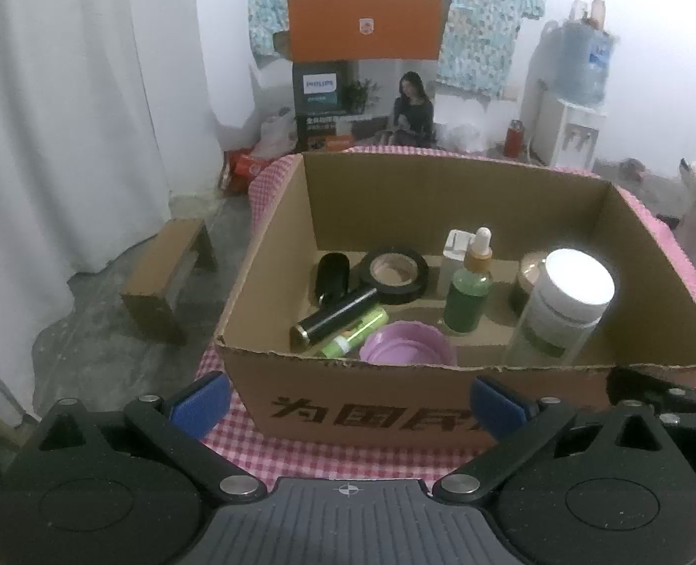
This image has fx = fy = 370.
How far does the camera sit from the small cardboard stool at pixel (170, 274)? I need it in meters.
Approx. 0.802 meters.
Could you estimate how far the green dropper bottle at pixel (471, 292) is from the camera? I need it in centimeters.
Approx. 28.4 centimeters.
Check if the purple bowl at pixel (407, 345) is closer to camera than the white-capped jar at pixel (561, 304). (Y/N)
N.
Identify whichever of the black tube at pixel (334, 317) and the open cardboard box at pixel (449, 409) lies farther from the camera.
The black tube.
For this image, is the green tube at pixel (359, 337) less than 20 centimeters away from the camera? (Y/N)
N.
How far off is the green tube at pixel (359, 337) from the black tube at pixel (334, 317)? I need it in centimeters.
Approx. 2.6 centimeters.
